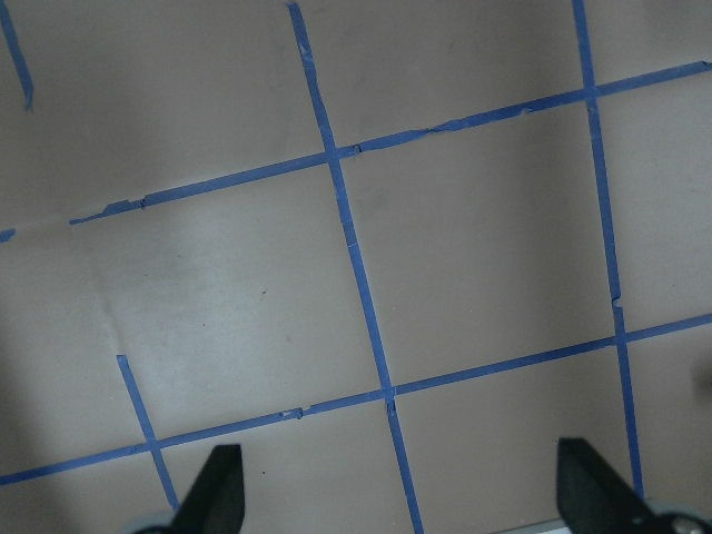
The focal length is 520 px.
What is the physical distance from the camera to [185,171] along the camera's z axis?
463mm

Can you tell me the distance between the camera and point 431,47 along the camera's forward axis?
0.442 m

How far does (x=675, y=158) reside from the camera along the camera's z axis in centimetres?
46.8

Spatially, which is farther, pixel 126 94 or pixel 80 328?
pixel 80 328

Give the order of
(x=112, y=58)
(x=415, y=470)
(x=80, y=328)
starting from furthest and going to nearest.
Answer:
(x=415, y=470) → (x=80, y=328) → (x=112, y=58)

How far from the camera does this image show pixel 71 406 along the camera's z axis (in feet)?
1.673

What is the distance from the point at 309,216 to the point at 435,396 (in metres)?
0.219

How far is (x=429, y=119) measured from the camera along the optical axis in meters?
0.455

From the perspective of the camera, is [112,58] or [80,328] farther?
[80,328]

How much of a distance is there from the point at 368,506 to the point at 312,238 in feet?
0.960

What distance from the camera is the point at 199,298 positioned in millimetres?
489

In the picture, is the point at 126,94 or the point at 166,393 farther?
the point at 166,393

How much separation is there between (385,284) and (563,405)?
0.731 ft

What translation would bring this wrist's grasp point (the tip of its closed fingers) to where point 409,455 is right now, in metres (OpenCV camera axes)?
(0.042, 0.135, 0.372)

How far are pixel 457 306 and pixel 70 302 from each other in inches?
14.47

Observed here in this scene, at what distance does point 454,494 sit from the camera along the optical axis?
544 mm

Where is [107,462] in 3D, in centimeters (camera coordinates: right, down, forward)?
(-25.4, 19.7, 52.3)

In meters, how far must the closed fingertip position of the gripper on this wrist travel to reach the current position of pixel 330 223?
0.332

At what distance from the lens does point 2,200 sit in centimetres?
46.6

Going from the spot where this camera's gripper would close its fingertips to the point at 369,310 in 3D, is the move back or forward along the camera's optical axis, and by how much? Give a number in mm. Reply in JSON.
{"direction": "forward", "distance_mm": 334}

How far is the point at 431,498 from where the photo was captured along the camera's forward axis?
0.545 m

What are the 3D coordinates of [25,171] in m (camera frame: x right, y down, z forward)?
(-0.298, -0.087, 0.461)

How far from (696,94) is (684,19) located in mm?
64

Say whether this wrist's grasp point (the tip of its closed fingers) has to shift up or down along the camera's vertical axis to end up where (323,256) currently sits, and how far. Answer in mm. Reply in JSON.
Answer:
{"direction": "up", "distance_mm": 69}

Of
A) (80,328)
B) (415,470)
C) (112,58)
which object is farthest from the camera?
(415,470)

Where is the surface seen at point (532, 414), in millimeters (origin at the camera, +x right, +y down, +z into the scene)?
(178, 148, 524)

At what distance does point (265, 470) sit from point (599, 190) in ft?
1.393
